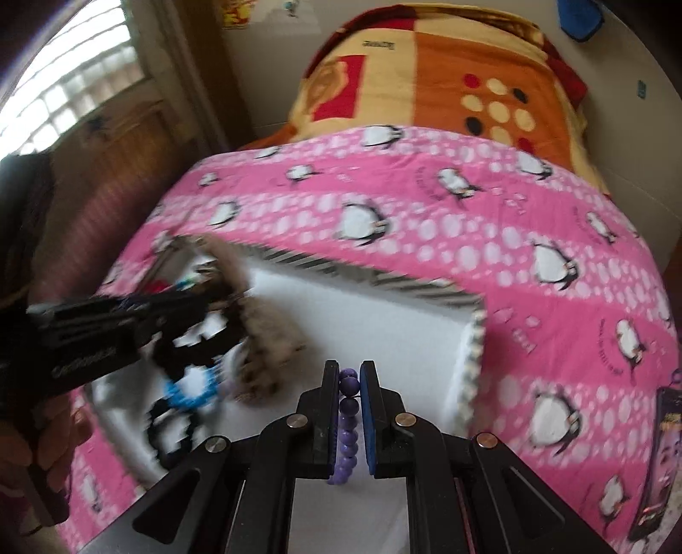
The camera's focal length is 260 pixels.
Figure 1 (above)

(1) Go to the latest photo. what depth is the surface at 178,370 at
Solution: roughly 14.6 cm
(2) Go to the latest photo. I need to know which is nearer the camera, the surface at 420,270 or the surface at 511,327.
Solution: the surface at 511,327
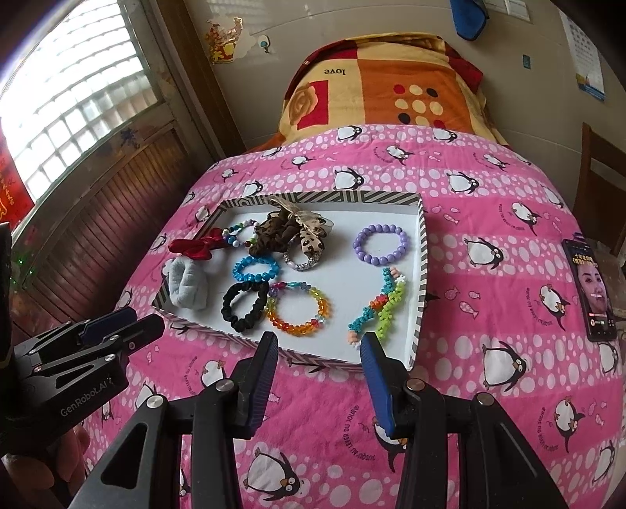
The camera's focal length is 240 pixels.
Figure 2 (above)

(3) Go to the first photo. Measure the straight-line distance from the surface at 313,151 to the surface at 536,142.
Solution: roughly 32.1 cm
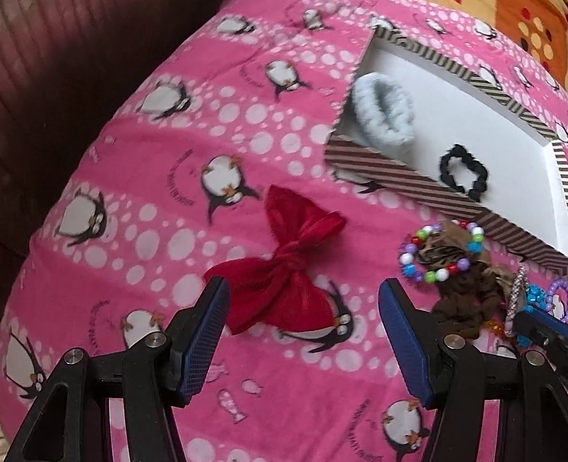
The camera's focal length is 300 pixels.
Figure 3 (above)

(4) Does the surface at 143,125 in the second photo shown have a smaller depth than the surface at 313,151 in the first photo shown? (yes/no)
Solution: no
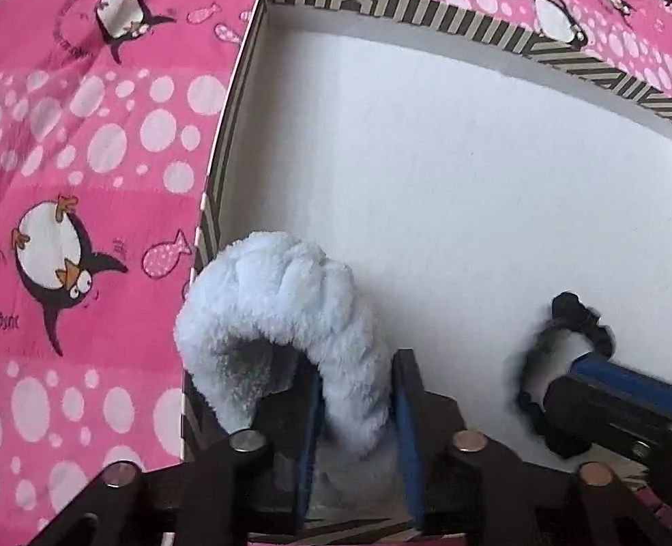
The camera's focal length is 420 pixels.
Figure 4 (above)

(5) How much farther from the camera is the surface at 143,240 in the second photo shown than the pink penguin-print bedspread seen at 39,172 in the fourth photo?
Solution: 40.7 cm
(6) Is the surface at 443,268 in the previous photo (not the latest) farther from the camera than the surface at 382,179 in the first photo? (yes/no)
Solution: no
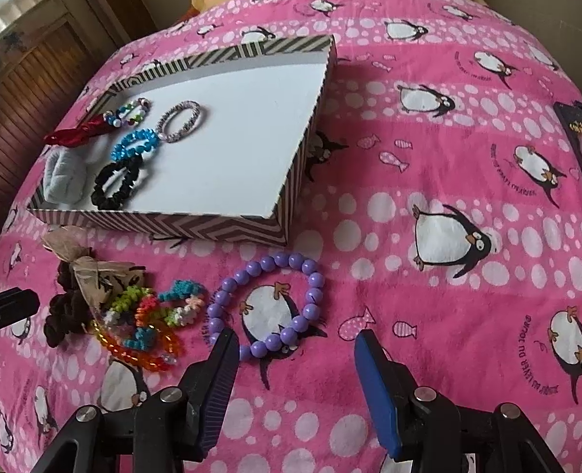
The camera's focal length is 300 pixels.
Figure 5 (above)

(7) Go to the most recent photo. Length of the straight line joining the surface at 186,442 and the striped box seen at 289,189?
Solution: roughly 14.0 cm
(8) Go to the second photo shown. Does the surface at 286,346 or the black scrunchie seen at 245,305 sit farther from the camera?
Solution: the black scrunchie seen at 245,305
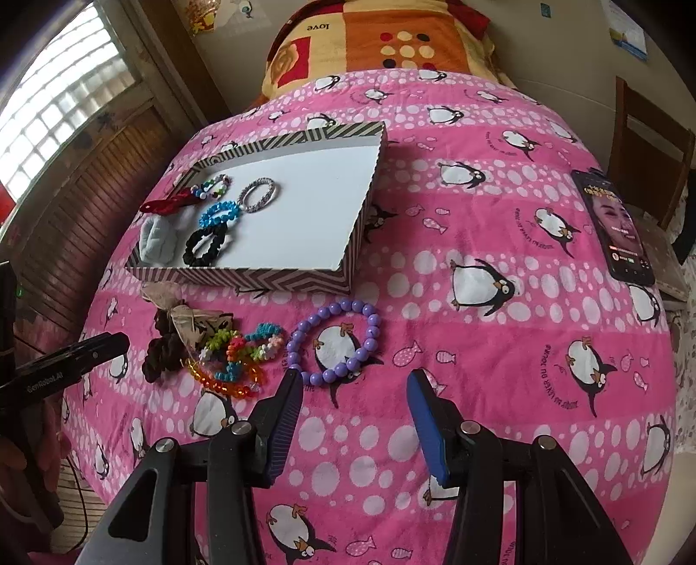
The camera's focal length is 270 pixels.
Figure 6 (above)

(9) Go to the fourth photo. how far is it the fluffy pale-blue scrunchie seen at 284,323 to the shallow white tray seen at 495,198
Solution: roughly 13.3 cm
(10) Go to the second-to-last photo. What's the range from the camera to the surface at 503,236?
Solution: roughly 15.8 cm
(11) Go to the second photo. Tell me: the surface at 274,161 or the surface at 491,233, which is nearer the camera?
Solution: the surface at 491,233
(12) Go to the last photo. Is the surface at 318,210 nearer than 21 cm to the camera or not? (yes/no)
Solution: no
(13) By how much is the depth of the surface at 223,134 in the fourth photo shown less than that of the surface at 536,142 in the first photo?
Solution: 10.3 cm
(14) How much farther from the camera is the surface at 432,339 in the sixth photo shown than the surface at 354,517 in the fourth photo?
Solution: 6.9 cm
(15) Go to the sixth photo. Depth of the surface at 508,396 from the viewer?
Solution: roughly 15.0 cm
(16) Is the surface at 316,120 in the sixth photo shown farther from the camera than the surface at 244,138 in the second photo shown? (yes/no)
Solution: no
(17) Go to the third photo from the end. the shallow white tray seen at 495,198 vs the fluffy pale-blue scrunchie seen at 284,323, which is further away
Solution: the shallow white tray
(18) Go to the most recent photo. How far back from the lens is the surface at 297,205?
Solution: roughly 27.5 cm
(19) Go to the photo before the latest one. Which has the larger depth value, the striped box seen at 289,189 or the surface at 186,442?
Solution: the striped box seen at 289,189
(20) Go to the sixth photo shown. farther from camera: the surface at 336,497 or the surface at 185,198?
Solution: the surface at 185,198
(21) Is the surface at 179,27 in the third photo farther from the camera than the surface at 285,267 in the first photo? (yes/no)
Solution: yes
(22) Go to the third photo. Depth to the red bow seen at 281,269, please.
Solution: roughly 18.9 cm
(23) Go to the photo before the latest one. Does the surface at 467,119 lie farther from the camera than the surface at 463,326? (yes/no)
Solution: yes
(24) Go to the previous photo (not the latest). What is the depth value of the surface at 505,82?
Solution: roughly 21.7 cm
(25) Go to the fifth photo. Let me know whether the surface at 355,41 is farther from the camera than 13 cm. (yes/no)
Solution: yes
